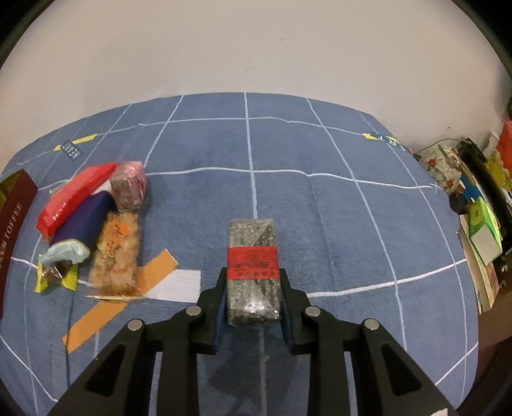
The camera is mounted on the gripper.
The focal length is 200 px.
Q: If you stretched a string from the red label at pixel (246,262) straight to the blue checked cloth at pixel (367,230), how long would it be?
A: Approximately 134mm.
Q: Tell me the actual length of the red label at pixel (246,262).
A: Around 26mm long.
Q: Out of the blue checked cloth at pixel (367,230) and the red label at pixel (246,262), which one is the farther away?
A: That would be the blue checked cloth.
